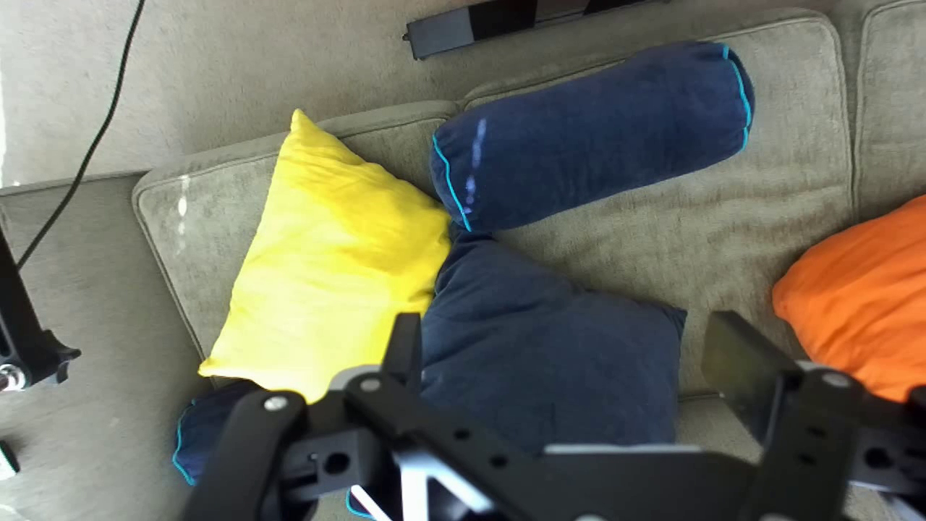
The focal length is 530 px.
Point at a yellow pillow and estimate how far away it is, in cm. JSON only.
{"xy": [349, 250], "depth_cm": 73.6}
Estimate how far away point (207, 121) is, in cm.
131.8
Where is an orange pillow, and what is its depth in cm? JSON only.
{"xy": [850, 291], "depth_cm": 72.4}
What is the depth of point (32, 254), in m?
0.762
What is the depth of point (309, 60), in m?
1.247
